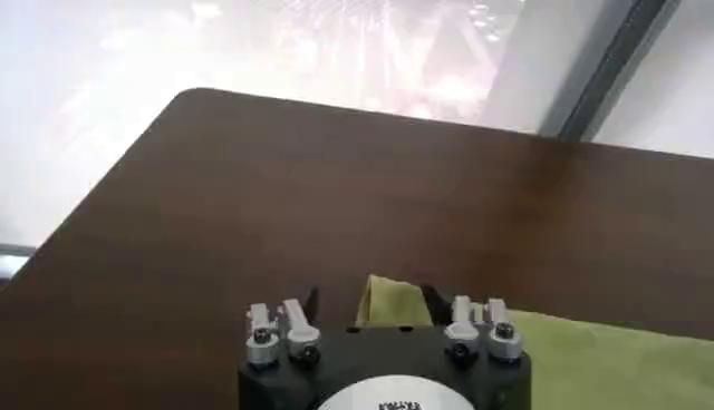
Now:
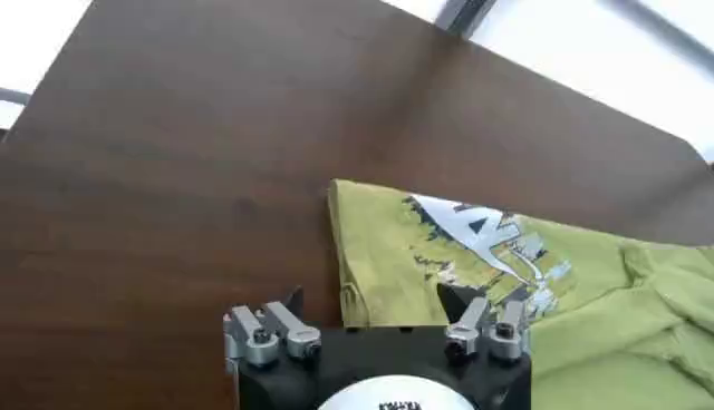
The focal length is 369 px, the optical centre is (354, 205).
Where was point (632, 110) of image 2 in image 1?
out of view
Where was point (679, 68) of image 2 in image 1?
out of view
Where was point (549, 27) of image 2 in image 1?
out of view
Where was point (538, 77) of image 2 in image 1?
out of view
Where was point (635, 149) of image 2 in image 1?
out of view
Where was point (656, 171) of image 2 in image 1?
out of view
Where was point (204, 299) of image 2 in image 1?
out of view
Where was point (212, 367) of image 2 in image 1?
out of view
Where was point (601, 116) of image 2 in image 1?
out of view
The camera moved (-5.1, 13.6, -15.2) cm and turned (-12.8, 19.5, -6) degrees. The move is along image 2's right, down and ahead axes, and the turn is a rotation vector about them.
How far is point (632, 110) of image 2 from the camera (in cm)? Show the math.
Same point in image 1: out of view, so can't triangulate
Depth by eye ≈ 100.2 cm
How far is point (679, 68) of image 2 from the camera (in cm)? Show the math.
Same point in image 1: out of view, so can't triangulate
Depth by eye ≈ 90.9 cm
